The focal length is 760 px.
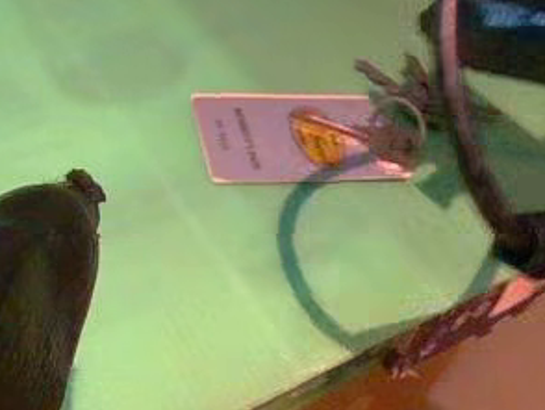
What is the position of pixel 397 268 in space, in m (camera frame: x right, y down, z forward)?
(0.047, 0.024, 0.285)

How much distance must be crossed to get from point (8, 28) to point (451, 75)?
236 mm

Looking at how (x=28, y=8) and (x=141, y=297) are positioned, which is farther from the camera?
(x=28, y=8)

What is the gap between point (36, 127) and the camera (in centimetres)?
29.0

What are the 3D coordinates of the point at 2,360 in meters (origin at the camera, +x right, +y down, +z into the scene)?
(-0.025, 0.014, 0.070)

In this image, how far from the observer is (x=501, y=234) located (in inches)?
6.35

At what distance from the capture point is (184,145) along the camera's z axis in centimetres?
30.2

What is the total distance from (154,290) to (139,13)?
16.0cm

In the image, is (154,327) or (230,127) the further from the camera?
(230,127)

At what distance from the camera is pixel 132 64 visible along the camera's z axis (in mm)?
329

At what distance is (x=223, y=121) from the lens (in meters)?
0.32

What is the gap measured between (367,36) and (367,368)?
186 millimetres

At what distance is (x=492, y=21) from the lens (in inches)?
8.96

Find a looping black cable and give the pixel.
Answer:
[453, 52]

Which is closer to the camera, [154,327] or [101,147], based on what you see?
[154,327]

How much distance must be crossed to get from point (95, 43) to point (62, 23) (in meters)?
0.02

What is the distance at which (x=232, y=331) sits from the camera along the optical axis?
0.821ft

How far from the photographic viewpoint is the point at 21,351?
0.07 m
